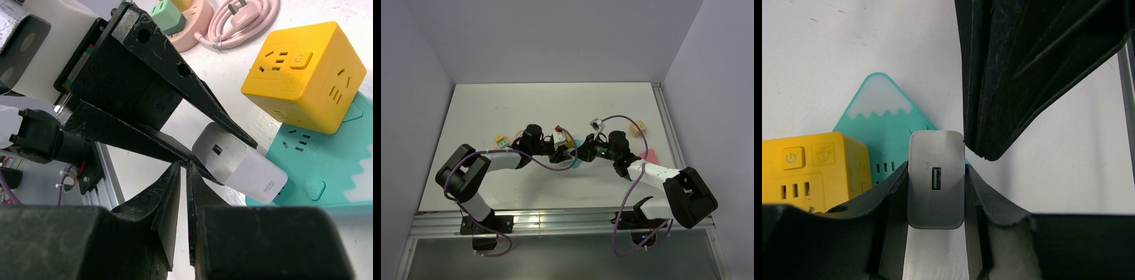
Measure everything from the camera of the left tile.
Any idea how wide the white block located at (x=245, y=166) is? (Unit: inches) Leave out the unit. 1.2
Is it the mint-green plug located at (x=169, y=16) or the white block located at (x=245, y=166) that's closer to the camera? white block
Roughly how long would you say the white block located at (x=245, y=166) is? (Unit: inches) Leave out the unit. 2.9
